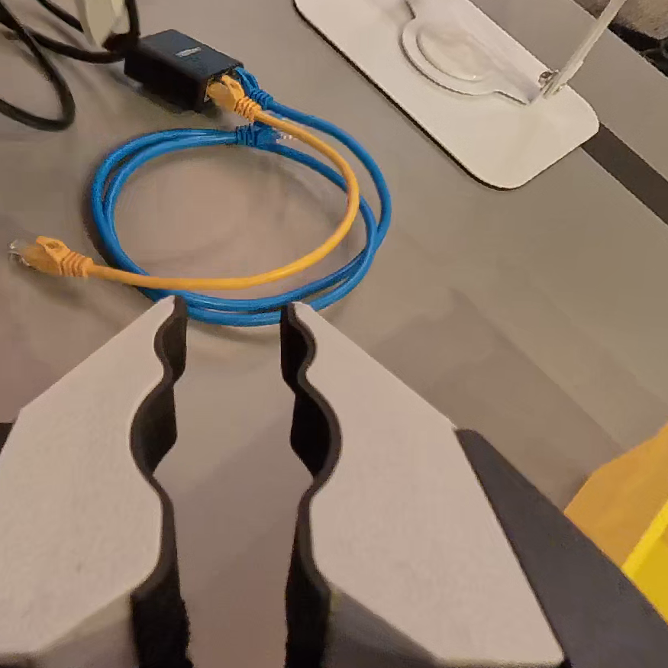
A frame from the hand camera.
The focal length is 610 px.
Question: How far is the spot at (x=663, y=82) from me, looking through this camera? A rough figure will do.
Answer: Around 63cm.

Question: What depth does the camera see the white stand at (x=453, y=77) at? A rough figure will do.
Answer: Around 49cm.

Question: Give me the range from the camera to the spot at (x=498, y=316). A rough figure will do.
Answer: Around 39cm.

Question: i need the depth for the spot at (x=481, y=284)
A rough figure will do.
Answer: Around 40cm.

